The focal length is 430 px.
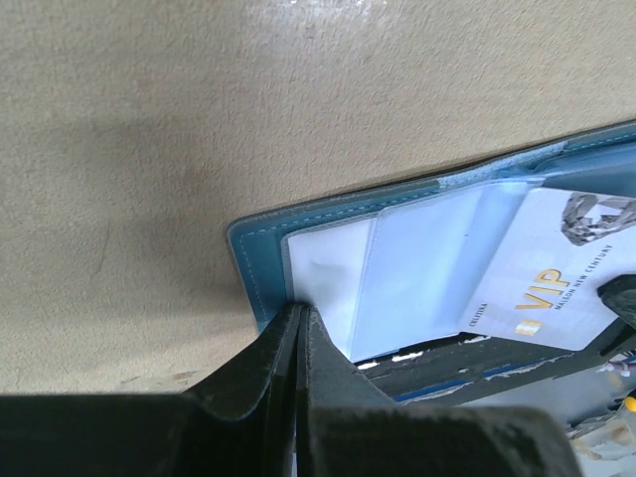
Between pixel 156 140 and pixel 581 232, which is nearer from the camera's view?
pixel 156 140

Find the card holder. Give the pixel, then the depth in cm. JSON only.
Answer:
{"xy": [257, 248], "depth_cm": 11.7}

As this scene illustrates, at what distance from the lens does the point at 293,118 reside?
92mm

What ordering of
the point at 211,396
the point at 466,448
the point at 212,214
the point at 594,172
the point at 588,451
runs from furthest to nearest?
the point at 588,451 > the point at 594,172 > the point at 212,214 > the point at 211,396 > the point at 466,448

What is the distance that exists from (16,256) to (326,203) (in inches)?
2.90

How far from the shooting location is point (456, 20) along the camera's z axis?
0.281 ft

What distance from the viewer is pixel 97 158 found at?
0.277 feet

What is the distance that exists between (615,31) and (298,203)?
0.285 feet

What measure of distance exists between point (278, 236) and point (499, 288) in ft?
0.294

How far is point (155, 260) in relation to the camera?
11.2 centimetres

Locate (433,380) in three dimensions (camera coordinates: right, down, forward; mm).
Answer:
(72, 89, 265)

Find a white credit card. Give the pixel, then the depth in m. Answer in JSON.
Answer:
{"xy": [590, 268], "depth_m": 0.143}

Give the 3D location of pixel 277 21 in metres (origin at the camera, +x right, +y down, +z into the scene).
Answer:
(-0.007, -0.038, 0.075)

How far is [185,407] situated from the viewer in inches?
1.29

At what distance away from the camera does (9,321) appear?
0.366 ft

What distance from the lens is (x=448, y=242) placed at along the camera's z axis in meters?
0.134

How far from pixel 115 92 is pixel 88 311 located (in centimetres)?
6.9

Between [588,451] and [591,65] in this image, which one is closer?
[591,65]

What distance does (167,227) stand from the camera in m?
0.104
